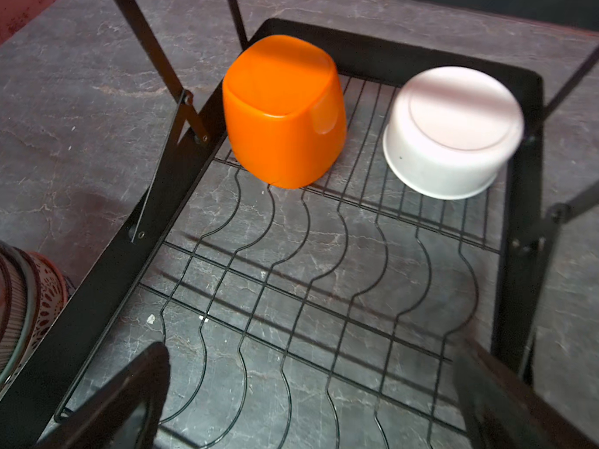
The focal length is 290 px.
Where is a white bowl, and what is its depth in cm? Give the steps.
Pixel: (454, 128)
Edges: (398, 93), (500, 167)
Apparent size = sqrt((500 - 398)**2 + (167 - 93)**2) = 126 px
Physical size ~ 9.7 cm
Depth = focal length * physical size / apparent size = 290 * 9.7 / 126 = 22.3 cm
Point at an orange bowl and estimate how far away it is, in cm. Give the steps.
Pixel: (282, 92)
Edges: (225, 120), (343, 103)
Apparent size = sqrt((343 - 225)**2 + (120 - 103)**2) = 119 px
Physical size ~ 10.1 cm
Depth = focal length * physical size / apparent size = 290 * 10.1 / 119 = 24.6 cm
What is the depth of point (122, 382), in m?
0.074
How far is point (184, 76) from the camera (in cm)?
39.6
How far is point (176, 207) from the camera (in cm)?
27.2
